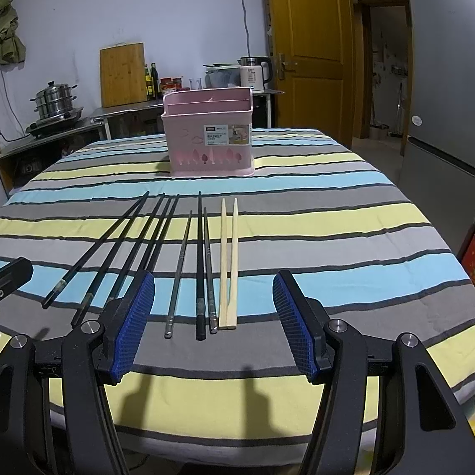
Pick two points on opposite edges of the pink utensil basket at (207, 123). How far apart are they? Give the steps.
Physical size ≈ 13.7 cm
Edges: (165, 134), (250, 131)
Apparent size = √((250 - 165)² + (134 - 131)²) = 85 px
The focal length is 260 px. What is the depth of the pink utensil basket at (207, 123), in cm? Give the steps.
Depth = focal length × physical size / apparent size = 260 × 13.7 / 85 = 41.9 cm
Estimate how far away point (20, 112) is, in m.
1.372
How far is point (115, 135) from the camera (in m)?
1.555
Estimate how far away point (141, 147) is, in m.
0.613
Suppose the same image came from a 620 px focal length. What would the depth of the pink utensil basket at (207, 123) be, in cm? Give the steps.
Depth = focal length × physical size / apparent size = 620 × 13.7 / 85 = 99.9 cm
